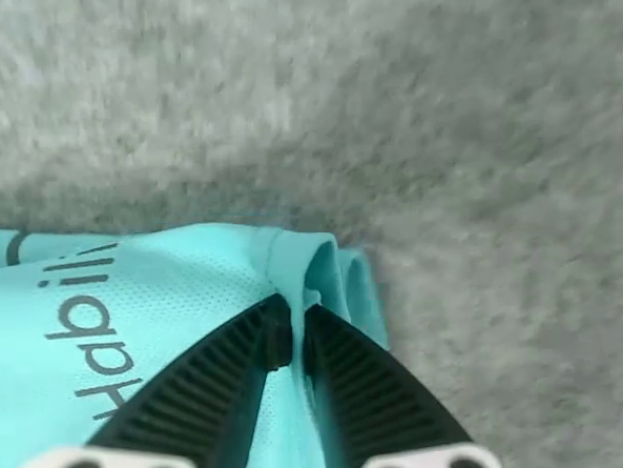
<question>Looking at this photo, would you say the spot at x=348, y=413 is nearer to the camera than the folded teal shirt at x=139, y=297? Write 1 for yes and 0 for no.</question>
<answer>1</answer>
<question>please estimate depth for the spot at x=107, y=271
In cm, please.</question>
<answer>13.5 cm</answer>
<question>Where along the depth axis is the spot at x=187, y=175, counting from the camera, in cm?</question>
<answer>15.0 cm</answer>
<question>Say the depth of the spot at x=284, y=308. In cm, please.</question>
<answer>12.7 cm</answer>
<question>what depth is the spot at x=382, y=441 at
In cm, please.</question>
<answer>8.2 cm</answer>
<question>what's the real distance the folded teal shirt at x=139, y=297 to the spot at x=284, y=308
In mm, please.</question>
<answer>42 mm</answer>
